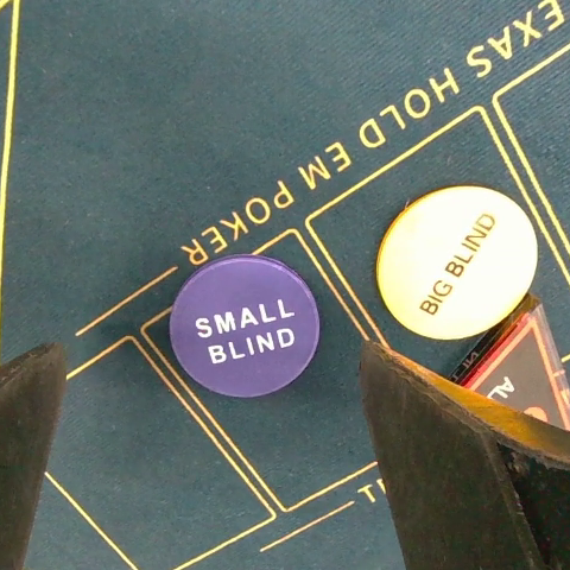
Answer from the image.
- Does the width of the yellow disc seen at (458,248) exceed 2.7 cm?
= Yes
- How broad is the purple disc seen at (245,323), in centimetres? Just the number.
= 4.7
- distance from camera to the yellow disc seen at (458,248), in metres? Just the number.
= 0.156
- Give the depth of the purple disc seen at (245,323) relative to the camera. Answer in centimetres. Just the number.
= 16.3
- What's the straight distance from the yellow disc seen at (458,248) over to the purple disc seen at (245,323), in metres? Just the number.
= 0.069
